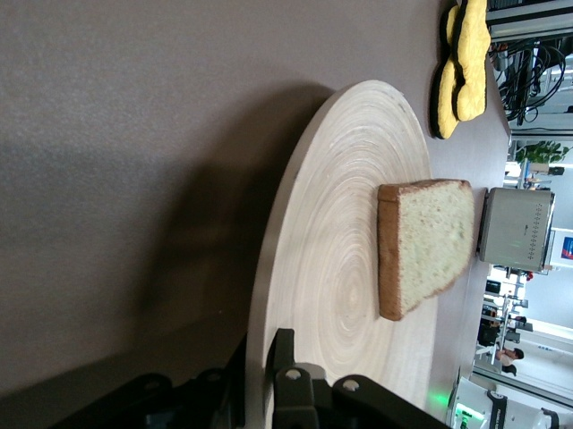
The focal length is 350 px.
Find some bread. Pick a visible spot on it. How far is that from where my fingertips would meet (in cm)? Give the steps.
Where the fingertips would meet: at (267, 349), depth ~ 16.4 cm
Bread: at (426, 214), depth ~ 30.7 cm
Ahead = object depth - fingertip depth = 30.7 - 16.4 = 14.3 cm
Right of the fingertips ~ 13.2 cm
Down from the fingertips ~ -6.5 cm
Straight-line distance = sqrt(ahead**2 + right**2 + down**2) = sqrt(14.3**2 + 13.2**2 + (-6.5)**2) = 20.5 cm
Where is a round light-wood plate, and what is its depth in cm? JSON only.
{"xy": [363, 142], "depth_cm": 23.7}
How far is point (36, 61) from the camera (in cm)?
9.4
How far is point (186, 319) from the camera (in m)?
0.150
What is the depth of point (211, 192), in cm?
15.3
